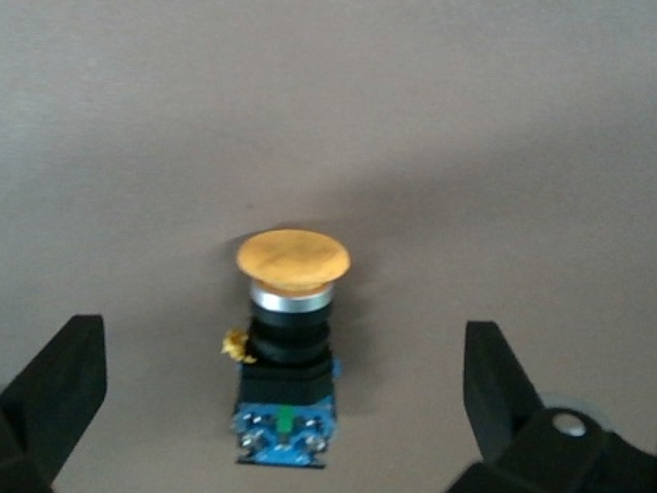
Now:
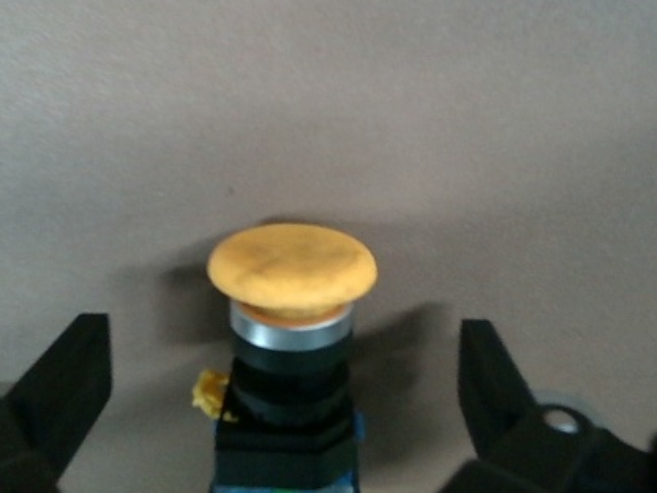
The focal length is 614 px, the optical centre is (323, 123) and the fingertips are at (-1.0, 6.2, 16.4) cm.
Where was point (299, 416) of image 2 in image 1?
[296, 356]
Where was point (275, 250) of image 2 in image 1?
[282, 247]
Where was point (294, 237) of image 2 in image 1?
[294, 239]
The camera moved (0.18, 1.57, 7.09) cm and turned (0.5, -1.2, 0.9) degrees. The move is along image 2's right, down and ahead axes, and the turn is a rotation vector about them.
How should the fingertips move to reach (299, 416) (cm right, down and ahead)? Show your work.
In image 1: (296, 356)
Lens distortion: small
Corrected for the turn = (296, 356) rotated by (-0.5, 1.2, -0.9) degrees = (313, 362)
Disparity in y = 362 − 416 = -54 px
Pixels from centre = 362 − 123 = 239 px
Depth = (focal length × move down − pixels from centre × move ahead) ÷ disparity = (614 × 1.57 − 239 × 7.09) ÷ (-54) = (963.98 − 1694.51) ÷ (-54) = -730.53 ÷ (-54) = 13.5 cm
Right of the camera = (x − centre x) × depth ÷ focal length = (299 − 323) × 13.5 ÷ 614 = -0.5 cm
Down from the camera = (y − centre y) × depth ÷ focal length = (416 − 123) × 13.5 ÷ 614 = 6.4 cm
From the fingertips = (right, down, depth) − fingertips = (-0.5, 6.4, 13.5) − (-1.0, 6.2, 16.4) = (0.5, 0.2, -2.9) cm
Is that point where the fingertips would close? maybe
